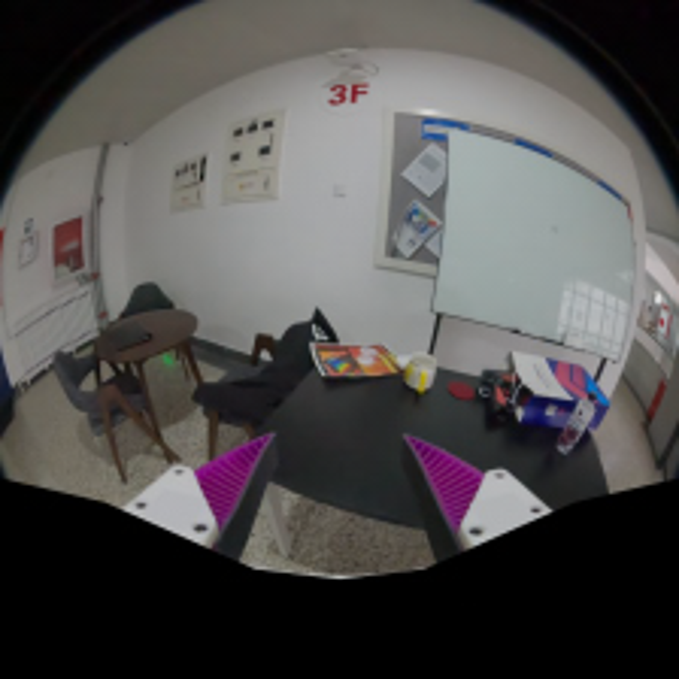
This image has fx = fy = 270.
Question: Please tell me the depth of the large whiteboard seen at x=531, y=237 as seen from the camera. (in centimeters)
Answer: around 85 centimeters

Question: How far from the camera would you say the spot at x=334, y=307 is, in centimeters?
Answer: around 176 centimeters

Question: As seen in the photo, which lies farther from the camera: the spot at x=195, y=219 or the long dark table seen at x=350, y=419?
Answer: the spot at x=195, y=219

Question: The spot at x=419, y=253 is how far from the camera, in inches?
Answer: around 56 inches

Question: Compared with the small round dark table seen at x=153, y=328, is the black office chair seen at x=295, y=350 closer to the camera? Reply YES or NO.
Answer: YES

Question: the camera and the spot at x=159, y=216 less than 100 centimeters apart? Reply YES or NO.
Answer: NO

